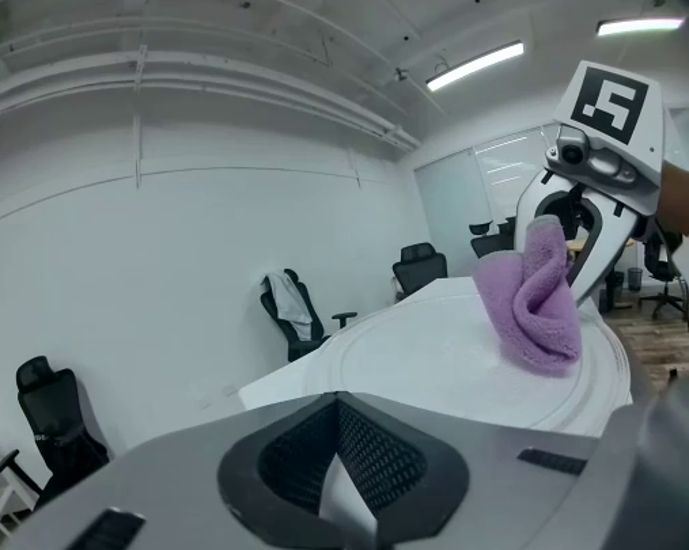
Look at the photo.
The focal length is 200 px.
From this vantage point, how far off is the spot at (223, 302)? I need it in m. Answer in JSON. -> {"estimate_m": 1.43}
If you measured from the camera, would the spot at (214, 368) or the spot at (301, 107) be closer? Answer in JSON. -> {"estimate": "spot at (214, 368)"}
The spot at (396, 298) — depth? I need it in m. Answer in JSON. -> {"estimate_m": 2.87}
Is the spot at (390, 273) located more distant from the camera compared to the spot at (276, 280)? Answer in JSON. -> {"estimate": true}
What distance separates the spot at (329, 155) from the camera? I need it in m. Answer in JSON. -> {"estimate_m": 2.41}
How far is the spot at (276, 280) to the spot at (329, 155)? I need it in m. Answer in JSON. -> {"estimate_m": 1.79}
